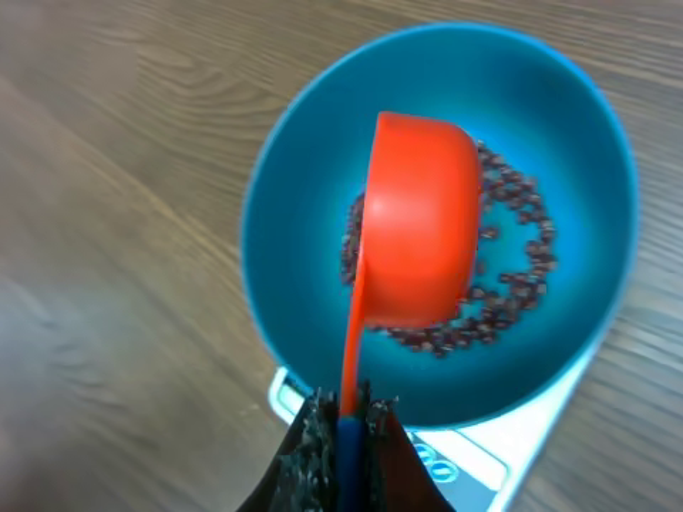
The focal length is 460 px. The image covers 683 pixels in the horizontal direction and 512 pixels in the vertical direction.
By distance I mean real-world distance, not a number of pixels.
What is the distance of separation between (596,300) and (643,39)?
0.177 meters

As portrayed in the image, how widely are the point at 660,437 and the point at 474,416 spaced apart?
120 millimetres

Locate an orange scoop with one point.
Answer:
(417,214)

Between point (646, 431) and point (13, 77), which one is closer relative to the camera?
point (646, 431)

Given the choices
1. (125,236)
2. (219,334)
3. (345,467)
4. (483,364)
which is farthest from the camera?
(125,236)

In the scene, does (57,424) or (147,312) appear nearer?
(147,312)

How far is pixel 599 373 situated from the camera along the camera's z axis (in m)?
0.231

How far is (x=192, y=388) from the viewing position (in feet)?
1.174

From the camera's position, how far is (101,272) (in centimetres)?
43.5

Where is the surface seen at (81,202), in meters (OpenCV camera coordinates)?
(-0.259, -0.053, 0.469)

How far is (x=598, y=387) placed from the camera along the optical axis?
9.05 inches

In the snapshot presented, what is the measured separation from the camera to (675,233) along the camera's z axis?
0.739 feet

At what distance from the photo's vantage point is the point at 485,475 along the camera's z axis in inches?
9.03

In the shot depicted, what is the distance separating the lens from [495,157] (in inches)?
9.17

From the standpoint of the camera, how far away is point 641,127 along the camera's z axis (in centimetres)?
24.1

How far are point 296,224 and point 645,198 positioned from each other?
185 mm

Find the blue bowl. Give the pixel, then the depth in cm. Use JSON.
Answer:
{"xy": [592, 157], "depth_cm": 17.7}

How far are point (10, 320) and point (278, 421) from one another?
1.154ft

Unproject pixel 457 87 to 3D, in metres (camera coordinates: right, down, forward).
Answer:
(0.057, -0.082, 0.222)
